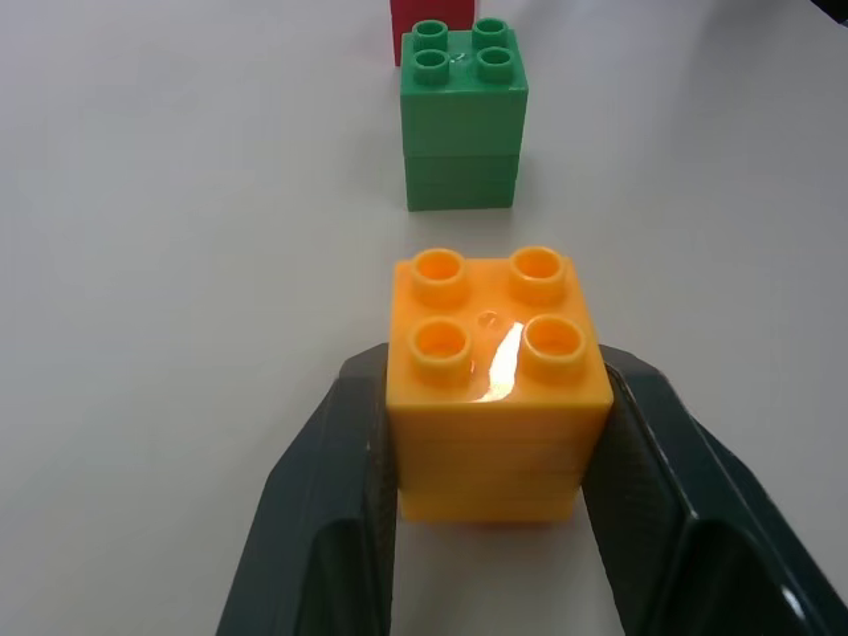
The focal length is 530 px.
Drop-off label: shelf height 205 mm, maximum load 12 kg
- To pick up the orange-yellow cube near column 493, row 379, how wide is it across? Report lengths in cm.
- 3.1 centimeters.
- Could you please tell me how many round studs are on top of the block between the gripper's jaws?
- Four studs.
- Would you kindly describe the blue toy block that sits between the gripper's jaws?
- The toy block between the gripper's jaws is actually orange, not blue.
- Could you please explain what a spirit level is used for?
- A spirit level is used to check whether a surface is perfectly horizontal or vertical.
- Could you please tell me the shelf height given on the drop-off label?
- The label gives a shelf height of 205 mm.
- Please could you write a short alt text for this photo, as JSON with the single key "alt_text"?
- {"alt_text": "A dark gripper around an orange toy block, with a green block and part of a red one beyond it on a pale surface."}
